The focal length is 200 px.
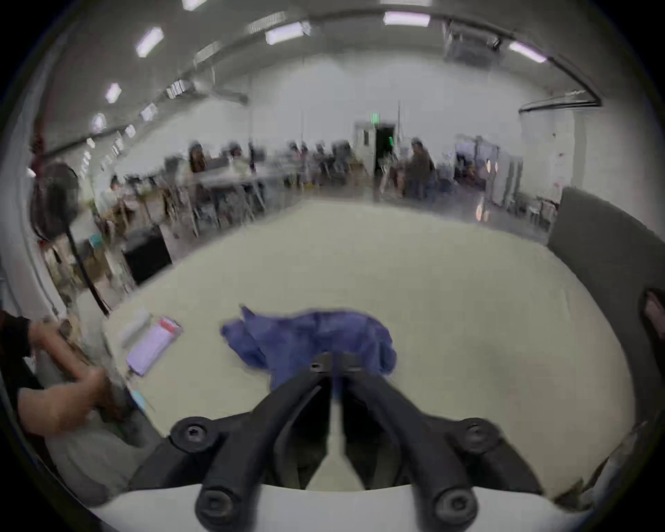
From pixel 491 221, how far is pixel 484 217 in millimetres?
217

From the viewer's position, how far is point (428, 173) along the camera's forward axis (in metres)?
3.48

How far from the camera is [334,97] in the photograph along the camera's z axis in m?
5.21

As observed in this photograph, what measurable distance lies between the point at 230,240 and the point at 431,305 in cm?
75.2

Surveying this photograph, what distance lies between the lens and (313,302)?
457 mm

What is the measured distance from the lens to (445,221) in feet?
3.37

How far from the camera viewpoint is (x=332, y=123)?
5.79 metres

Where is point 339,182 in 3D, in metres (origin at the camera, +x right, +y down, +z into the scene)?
(0.173, -2.174, 4.773)

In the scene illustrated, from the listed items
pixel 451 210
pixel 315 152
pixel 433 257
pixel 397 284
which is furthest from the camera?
pixel 315 152

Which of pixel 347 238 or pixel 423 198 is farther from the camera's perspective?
pixel 423 198

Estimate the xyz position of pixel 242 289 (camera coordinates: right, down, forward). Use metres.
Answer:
(-0.240, 0.060, 0.489)

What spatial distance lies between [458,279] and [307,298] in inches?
18.33

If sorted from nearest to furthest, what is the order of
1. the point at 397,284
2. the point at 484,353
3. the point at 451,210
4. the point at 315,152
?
the point at 484,353 < the point at 397,284 < the point at 451,210 < the point at 315,152

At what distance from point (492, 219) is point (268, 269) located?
4.72m

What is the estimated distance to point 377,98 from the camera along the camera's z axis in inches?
193.38

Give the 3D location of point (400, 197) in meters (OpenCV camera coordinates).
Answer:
(1.432, -1.476, 3.882)

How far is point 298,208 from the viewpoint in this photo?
3.677ft

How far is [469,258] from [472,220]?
3250 millimetres

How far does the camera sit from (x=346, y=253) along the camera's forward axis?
66.1cm

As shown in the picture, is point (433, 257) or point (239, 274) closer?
point (239, 274)

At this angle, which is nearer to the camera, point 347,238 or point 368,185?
point 347,238

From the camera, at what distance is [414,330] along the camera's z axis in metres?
0.39

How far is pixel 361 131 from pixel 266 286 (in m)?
7.09
